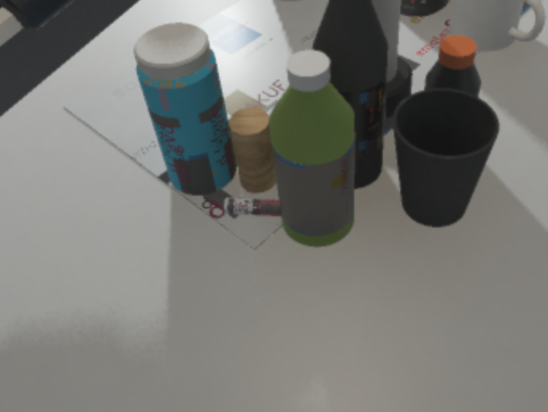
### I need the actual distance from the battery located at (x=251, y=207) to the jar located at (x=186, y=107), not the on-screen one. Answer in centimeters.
10.9 centimetres

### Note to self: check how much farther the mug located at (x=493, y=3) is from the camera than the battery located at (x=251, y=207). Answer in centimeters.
8.7 centimetres

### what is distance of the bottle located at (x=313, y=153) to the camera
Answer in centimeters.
44.5 centimetres

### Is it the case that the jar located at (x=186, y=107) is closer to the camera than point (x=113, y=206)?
yes

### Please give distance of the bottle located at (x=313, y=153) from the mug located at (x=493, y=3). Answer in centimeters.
33.1 centimetres

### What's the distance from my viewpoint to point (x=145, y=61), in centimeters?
47.2 centimetres

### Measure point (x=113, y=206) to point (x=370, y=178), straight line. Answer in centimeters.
24.0 centimetres

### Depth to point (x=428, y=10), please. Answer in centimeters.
72.6 centimetres

